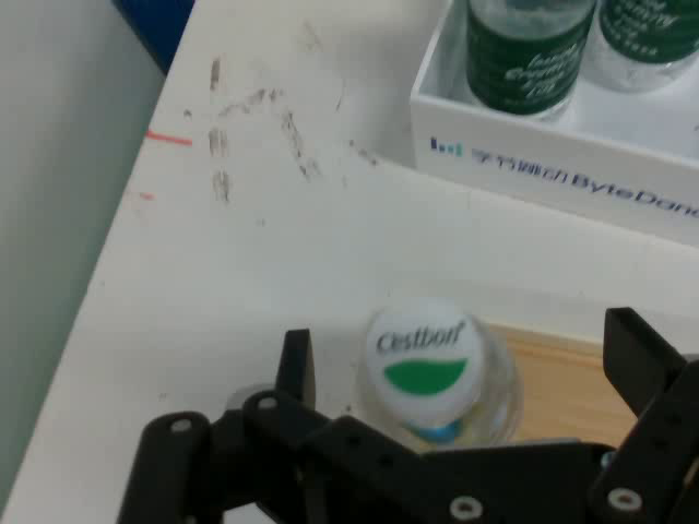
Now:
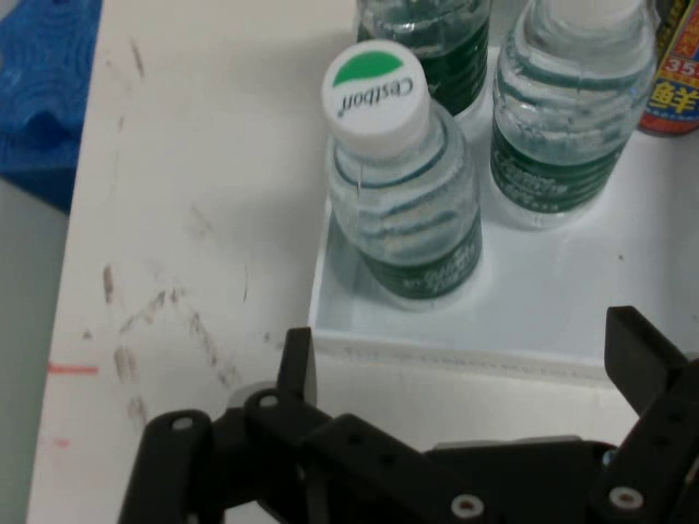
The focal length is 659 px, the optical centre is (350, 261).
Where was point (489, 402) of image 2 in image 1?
[547, 231]
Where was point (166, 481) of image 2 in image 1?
on the gripper
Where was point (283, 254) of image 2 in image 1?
[381, 76]
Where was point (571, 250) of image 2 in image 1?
[654, 115]
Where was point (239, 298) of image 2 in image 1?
[333, 106]
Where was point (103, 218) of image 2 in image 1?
[222, 19]
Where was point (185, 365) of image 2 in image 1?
[271, 153]
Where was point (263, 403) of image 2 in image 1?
on the gripper
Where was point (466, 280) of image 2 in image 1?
[556, 105]
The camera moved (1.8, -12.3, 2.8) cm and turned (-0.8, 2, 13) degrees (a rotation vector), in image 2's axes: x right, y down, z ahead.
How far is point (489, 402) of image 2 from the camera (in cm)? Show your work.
Match in image 1: (547, 231)
Lens distortion: small
With the camera's turn undone = (547, 231) rotated by (0.8, -2, -13) degrees = (510, 182)
Parallax in y = 182 − 402 = -220 px
Pixels from centre = 182 − 261 = -79 px
Depth = (focal length × move down − pixels from centre × move ahead) / parallax = (659 × (-12.3) − (-79) × 2.8) / (-220) = (-8105.7 − (-221.2)) / (-220) = -7884.5 / (-220) = 35.8 cm
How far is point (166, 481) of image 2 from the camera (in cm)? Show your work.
Match in image 1: it moves with the camera, so can't triangulate
Estimated depth ≈ 11.1 cm
